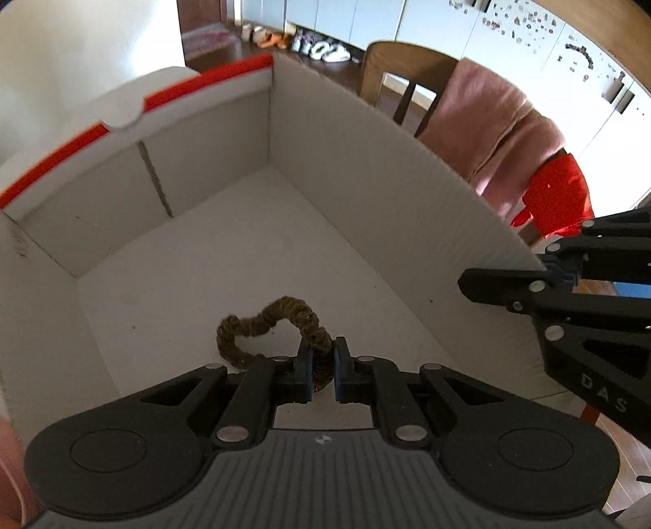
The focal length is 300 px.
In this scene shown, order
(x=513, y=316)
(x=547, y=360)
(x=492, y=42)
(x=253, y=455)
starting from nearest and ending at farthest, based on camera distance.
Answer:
(x=253, y=455)
(x=547, y=360)
(x=513, y=316)
(x=492, y=42)

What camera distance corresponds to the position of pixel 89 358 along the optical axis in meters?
0.153

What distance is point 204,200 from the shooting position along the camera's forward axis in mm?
236

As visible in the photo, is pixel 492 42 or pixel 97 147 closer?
pixel 97 147

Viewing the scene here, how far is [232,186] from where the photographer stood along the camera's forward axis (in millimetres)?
245

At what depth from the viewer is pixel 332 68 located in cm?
179.8

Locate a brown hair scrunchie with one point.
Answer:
[268, 321]

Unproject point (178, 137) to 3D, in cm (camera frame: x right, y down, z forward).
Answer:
(-9.6, -8.9, 17.4)

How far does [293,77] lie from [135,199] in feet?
0.460

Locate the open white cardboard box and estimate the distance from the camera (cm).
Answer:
[366, 134], 15.4 cm

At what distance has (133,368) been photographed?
0.171 meters

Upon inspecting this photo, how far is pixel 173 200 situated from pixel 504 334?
24.7cm

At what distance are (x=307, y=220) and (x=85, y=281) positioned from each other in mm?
192

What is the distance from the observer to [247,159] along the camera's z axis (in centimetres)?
23.6

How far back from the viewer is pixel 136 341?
0.589 ft

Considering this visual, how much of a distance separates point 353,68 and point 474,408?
2.303 metres

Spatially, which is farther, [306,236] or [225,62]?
[225,62]

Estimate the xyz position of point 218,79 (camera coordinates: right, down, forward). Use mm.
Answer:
(-66, -122, 158)

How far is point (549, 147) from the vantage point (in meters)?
0.330
